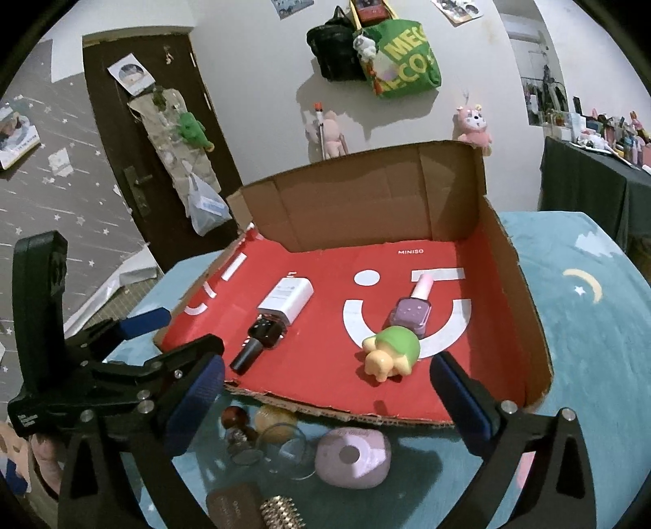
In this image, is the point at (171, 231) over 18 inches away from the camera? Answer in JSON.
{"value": true}
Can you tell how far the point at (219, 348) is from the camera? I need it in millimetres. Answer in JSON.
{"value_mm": 140}
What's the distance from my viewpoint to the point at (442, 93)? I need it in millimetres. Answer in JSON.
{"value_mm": 828}
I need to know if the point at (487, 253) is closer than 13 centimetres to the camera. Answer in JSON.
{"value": false}
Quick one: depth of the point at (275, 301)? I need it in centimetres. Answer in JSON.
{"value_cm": 28}
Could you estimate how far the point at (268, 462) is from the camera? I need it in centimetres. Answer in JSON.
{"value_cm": 16}
